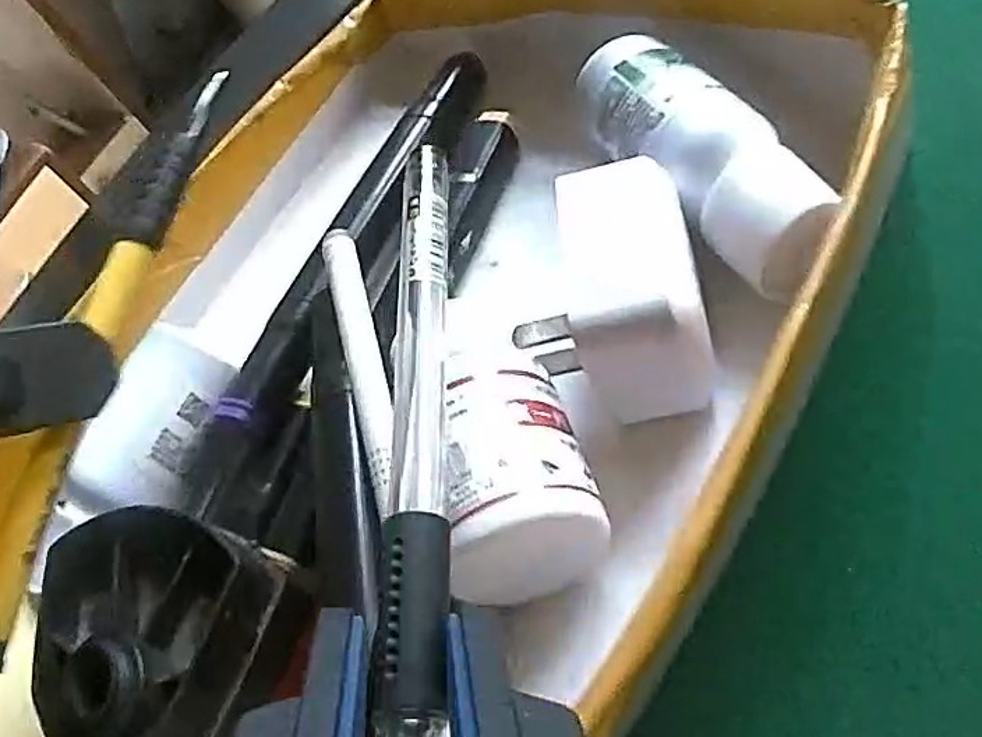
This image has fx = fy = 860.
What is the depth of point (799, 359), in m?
0.138
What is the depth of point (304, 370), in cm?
21.2
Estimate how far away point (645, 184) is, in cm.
16.8
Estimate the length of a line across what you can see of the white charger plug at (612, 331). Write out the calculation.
True span ≈ 5.4 cm
Edge pixels: (576, 172), (634, 424)
Span in pixels = √((634 - 576)² + (424 - 172)²) = 259 px
